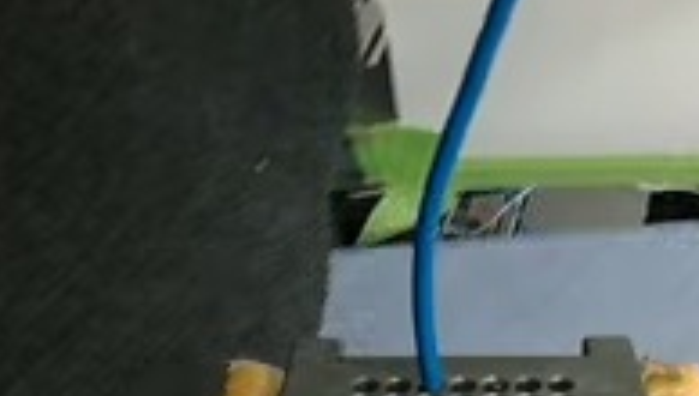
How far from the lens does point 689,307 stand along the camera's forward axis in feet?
2.002

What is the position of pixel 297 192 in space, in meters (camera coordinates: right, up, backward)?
(-0.024, 0.002, -0.511)

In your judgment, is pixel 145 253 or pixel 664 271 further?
pixel 664 271

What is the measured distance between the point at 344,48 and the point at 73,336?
9.75 inches

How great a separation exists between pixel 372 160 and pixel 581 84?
153 millimetres

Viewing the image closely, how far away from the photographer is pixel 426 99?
624 mm

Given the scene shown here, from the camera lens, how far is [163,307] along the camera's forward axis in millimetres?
425

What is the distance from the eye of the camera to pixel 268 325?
456mm

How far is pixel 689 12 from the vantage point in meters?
0.511

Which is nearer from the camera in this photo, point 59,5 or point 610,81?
point 59,5

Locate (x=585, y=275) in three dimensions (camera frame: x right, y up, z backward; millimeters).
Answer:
(135, -44, -611)

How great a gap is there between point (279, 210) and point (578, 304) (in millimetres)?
225

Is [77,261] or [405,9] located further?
[405,9]

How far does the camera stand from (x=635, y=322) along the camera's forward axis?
2.054ft

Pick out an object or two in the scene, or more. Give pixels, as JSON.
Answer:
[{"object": "blue cable", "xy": [466, 109]}]

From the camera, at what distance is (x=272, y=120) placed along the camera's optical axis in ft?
1.715

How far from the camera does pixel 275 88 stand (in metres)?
0.537

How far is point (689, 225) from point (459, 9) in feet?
0.560
